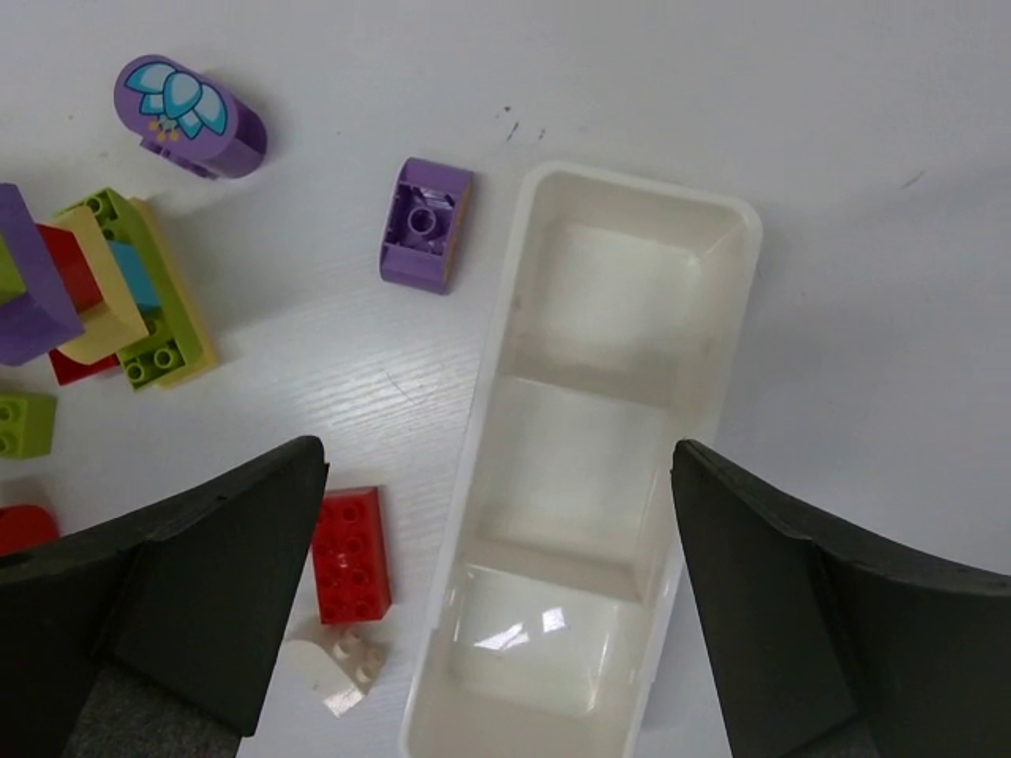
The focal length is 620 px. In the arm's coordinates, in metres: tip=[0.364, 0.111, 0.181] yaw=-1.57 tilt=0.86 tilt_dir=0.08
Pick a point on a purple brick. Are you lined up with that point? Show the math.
Purple brick: pixel (433, 190)
Where the gripper would land, going straight down: (539, 409)
Gap right in the picture ~ -0.049 m
Gap up in the picture ~ 0.104 m
Picture right, in the arm's axes = (cos(yaw), sin(yaw)) = (cos(-1.57), sin(-1.57)) = (0.001, -1.000)
Picture up, in the arm's axes = (-sin(yaw), cos(yaw)) = (1.000, 0.001)
Move = gap right * picture right + gap up * picture up = -0.049 * (0.001, -1.000) + 0.104 * (1.000, 0.001) = (0.104, 0.049) m
New position = tip + move = (0.364, 0.111) + (0.104, 0.049) = (0.468, 0.160) m
Length of the move = sqrt(0.104**2 + 0.049**2) = 0.115 m
Lined up (within 0.02 m)? 0.115 >= 0.02, so no
